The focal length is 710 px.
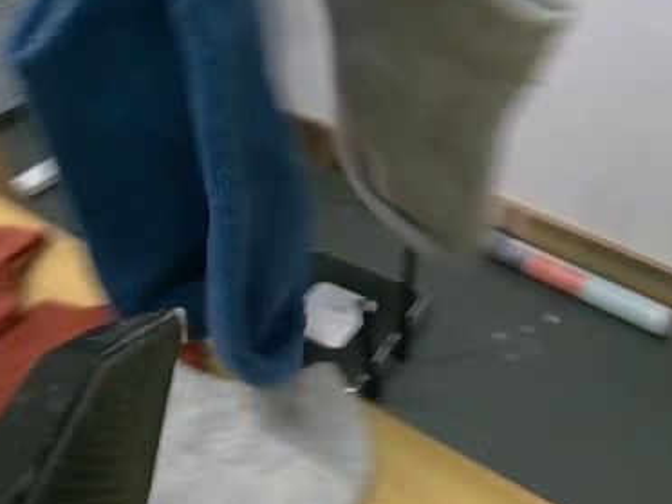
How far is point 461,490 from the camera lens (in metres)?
0.25

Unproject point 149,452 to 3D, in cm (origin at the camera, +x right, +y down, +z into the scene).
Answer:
(-2.3, 2.5, 9.0)

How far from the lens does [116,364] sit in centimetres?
8.1

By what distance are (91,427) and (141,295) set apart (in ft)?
0.69

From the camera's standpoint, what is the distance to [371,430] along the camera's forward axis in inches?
10.52

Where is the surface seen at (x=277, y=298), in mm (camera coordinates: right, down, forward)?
(-20, 17, 252)

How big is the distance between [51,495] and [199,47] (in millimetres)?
147

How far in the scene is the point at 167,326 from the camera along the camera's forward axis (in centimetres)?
9.9

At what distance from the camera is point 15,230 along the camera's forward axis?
362 millimetres

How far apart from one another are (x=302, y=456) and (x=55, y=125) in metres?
0.14

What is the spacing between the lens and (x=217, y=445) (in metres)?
0.27

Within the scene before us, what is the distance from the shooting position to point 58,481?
0.216 feet

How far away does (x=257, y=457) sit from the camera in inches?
10.42

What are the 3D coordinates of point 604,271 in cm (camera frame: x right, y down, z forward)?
(44.9, 3.3, 115.7)

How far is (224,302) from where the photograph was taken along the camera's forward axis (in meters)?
0.23
